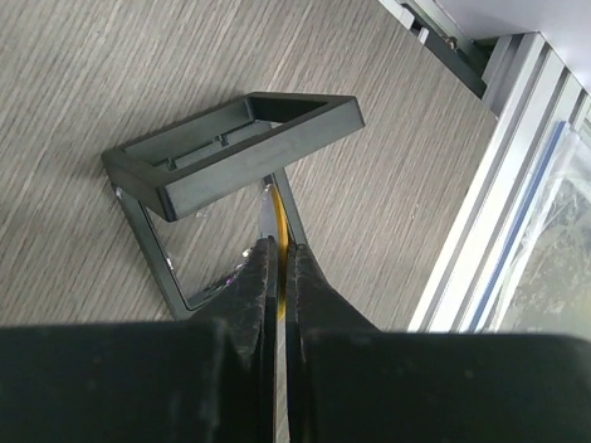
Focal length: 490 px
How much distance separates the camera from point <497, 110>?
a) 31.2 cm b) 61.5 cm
a
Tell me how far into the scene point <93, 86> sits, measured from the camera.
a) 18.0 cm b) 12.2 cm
a
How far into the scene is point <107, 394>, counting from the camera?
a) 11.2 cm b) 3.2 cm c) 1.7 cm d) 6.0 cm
b
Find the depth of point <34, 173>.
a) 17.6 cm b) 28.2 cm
a
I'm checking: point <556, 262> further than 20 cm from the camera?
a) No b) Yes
b
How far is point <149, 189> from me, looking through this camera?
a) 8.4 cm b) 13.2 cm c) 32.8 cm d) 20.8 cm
b
